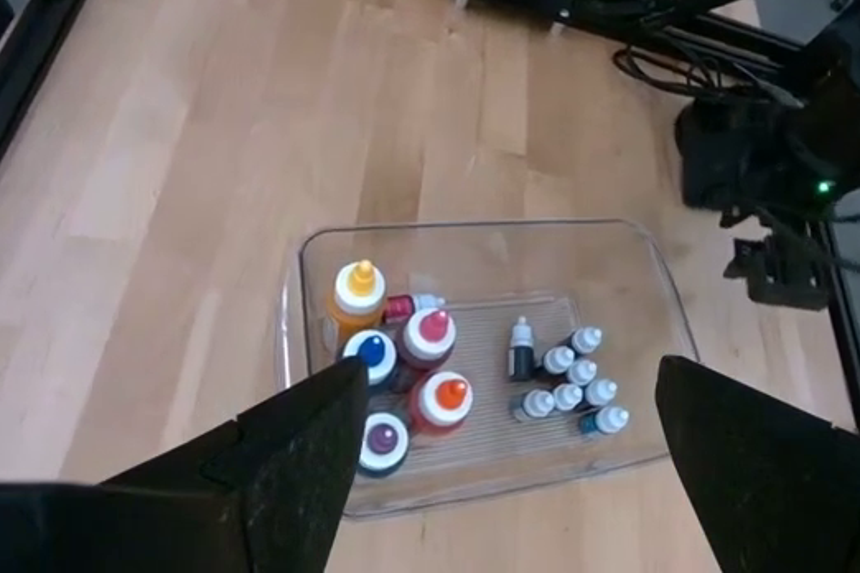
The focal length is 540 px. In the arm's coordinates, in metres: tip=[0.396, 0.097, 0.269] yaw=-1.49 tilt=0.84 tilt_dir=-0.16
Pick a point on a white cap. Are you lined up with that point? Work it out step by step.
White cap: pixel (584, 368)
Spot straight below the gripper: (389, 479)
Error right in the picture ≈ 0.139 m
Error up in the picture ≈ 0.083 m
Picture right, in the arm's axes = (cos(yaw), sin(yaw)) = (cos(-1.49), sin(-1.49)) = (0.081, -0.997)
Picture up, in the arm's axes = (-sin(yaw), cos(yaw)) = (0.997, 0.081)
Move = error right × picture right + error up × picture up = 0.139 × (0.081, -0.997) + 0.083 × (0.997, 0.081) = (0.094, -0.132) m
Target = tip + move = (0.396, 0.097) + (0.094, -0.132) = (0.490, -0.035) m
Length of the move = √(0.094² + (-0.132)²) = 0.162 m
Lined up (within 0.02 m)? 0.162 ≥ 0.02, so no
